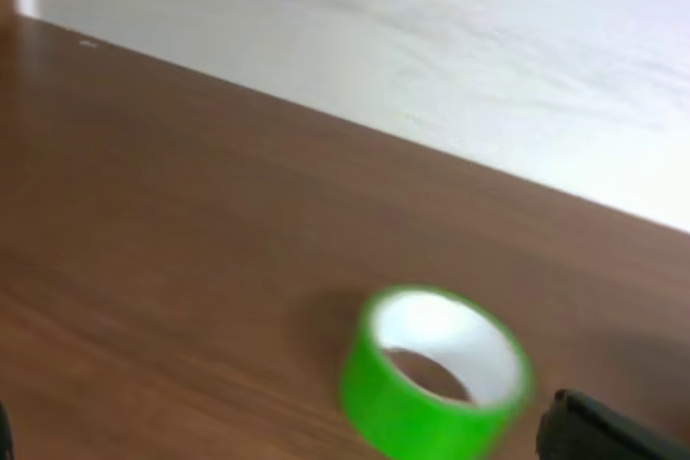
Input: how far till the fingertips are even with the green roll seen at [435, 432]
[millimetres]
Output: About 122 mm.
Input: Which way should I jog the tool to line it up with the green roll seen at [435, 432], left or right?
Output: Right.
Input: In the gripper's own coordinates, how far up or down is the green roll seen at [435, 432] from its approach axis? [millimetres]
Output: Down: 132 mm.
